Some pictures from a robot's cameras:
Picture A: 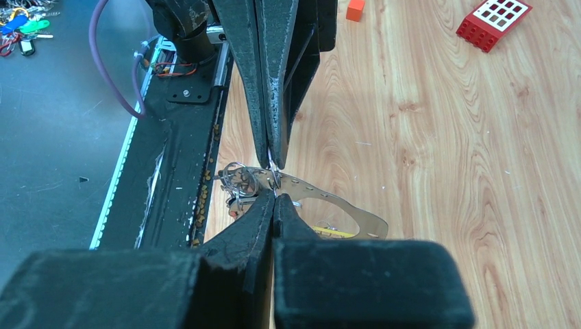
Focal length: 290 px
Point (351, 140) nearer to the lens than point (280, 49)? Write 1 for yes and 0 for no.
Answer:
0
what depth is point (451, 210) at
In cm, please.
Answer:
38.7 centimeters from the camera.
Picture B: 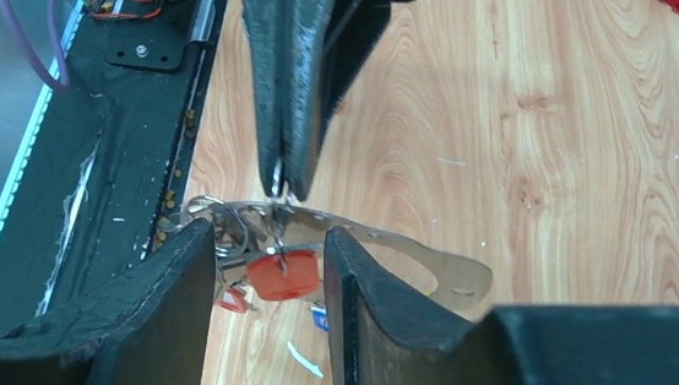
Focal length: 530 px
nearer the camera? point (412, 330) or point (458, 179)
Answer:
Point (412, 330) is nearer the lens.
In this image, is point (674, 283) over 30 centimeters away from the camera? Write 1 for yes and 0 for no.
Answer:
1
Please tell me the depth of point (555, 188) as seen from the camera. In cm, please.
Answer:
The camera is 43.8 centimeters from point (555, 188).
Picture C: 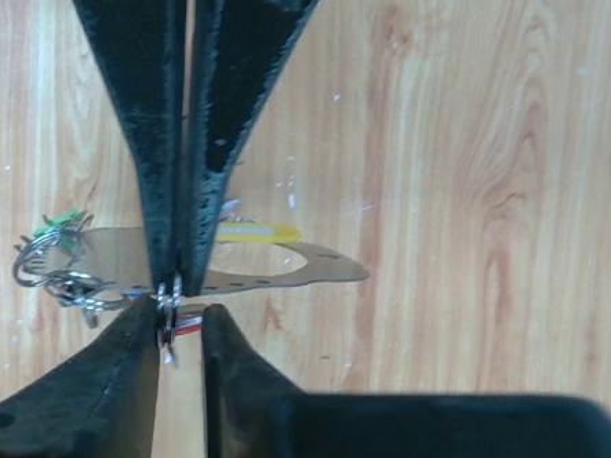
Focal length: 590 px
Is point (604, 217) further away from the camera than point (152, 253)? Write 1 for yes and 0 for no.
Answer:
1
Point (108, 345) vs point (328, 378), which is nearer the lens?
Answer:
Looks like point (108, 345).
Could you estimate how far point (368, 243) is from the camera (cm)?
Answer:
Around 39.8 centimeters.
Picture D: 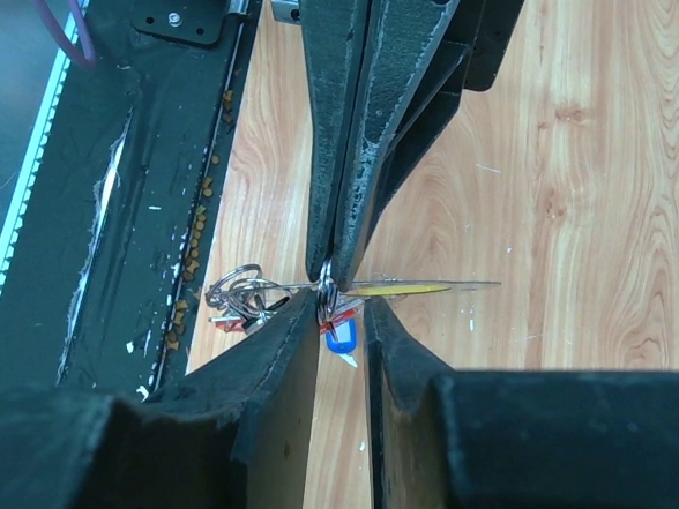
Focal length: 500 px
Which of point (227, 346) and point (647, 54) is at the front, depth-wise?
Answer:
Point (227, 346) sits closer.
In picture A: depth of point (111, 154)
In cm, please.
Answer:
It's 43.5 centimeters away.
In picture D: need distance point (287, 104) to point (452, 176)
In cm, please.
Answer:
Straight line: 14.9 centimeters.
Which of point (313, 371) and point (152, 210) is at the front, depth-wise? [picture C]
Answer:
I'd say point (152, 210).
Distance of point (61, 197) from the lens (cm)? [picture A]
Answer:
It's roughly 41.3 centimeters from the lens.
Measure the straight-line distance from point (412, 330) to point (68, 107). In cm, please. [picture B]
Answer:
44.1 centimeters or so.
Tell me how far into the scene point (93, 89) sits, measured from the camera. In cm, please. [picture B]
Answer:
About 43.9 centimeters.
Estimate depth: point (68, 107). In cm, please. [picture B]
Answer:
That's 43.1 centimeters.
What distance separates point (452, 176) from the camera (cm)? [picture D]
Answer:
The depth is 41.0 centimeters.
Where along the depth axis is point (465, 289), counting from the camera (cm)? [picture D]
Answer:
Approximately 39.6 centimeters.
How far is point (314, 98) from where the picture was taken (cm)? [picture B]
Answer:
That's 13.0 centimeters.
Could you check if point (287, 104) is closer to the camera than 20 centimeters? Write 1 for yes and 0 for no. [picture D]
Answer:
0
